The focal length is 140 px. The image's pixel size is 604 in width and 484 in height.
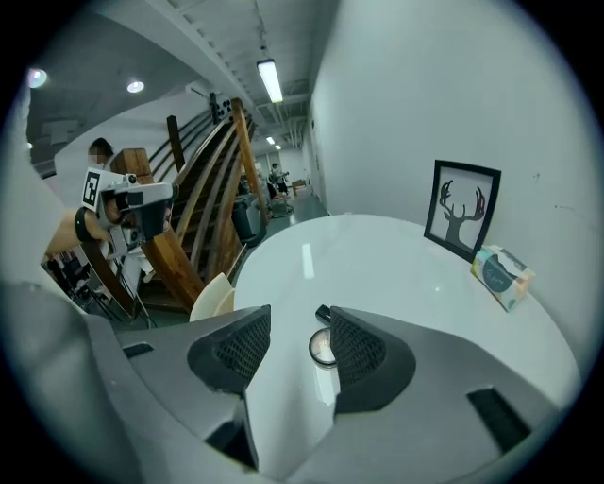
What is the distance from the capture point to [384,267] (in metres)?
0.270

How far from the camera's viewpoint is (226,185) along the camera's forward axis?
1643 mm

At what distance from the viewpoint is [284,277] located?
0.300 meters

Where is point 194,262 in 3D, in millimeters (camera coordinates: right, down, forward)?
(-735, 160, 840)

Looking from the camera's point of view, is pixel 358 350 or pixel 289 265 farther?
pixel 289 265

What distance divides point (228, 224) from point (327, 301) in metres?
1.615

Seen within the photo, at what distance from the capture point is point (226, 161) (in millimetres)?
1414

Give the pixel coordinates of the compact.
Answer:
(321, 349)

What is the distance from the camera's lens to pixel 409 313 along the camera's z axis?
17.5cm

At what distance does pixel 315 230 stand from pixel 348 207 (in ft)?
3.316

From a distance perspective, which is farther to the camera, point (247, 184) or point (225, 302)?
point (247, 184)

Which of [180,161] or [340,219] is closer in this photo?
[340,219]

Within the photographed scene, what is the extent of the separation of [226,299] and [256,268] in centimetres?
21.9

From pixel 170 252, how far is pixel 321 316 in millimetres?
838

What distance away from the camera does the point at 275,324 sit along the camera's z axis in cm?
20.6

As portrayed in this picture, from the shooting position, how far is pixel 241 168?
204.5 cm

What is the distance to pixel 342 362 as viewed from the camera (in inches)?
3.42

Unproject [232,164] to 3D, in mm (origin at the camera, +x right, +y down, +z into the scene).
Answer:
(-1049, -1136, 1892)
